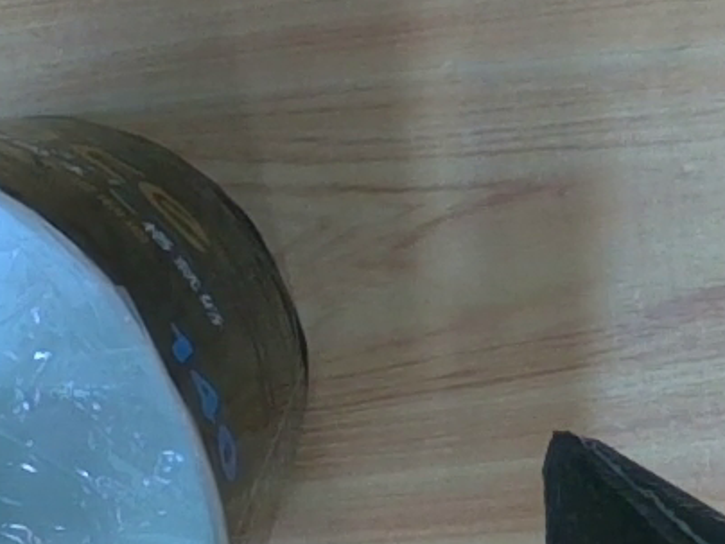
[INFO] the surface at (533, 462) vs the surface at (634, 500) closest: surface at (634, 500)
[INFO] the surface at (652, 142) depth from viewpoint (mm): 214
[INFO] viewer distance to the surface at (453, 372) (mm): 221
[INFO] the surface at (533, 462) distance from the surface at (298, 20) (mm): 93
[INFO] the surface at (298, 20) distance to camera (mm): 214
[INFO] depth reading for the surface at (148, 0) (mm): 215
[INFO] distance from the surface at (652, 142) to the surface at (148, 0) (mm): 95
